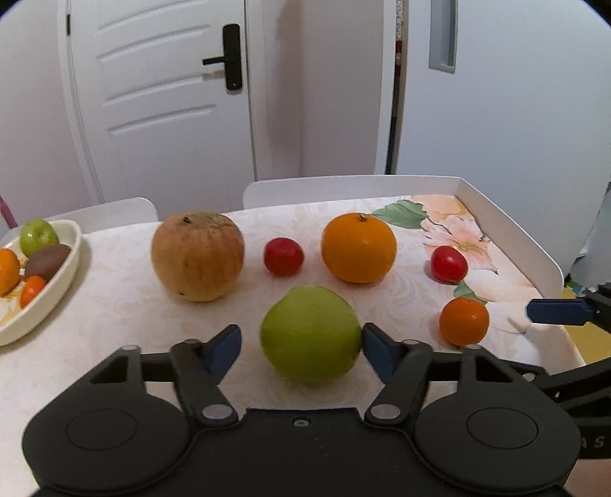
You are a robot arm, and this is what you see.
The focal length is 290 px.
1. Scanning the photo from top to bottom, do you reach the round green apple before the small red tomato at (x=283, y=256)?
no
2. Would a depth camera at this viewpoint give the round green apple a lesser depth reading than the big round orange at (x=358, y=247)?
yes
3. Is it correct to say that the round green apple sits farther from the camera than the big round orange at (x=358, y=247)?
no
